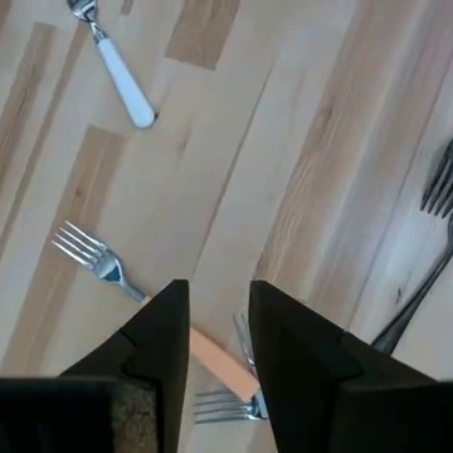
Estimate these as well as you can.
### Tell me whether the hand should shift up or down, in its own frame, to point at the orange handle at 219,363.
down

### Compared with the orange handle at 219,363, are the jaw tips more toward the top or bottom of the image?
top

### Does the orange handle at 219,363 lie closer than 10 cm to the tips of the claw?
no

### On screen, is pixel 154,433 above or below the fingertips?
below

